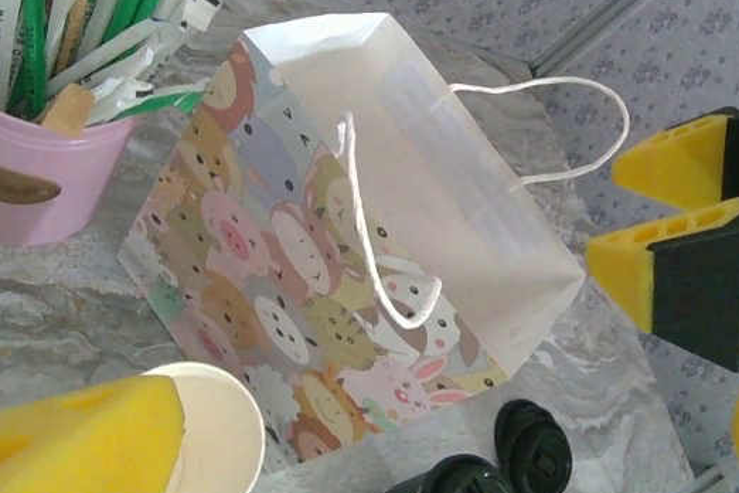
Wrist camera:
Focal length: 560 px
- The cup @ <217, 459> is where the bag @ <373, 225> has to end up. Which way does it move, left or right?
A. right
B. left
- B. left
- In screen terms, is the bag @ <373, 225> up or down from the cup @ <217, 459>?
A. up
B. down
- A. up
- Does forward motion of 40 cm put the gripper's fingertips on the near side of the point level with the bag @ <373, 225>?
A. Yes
B. No
- B. No
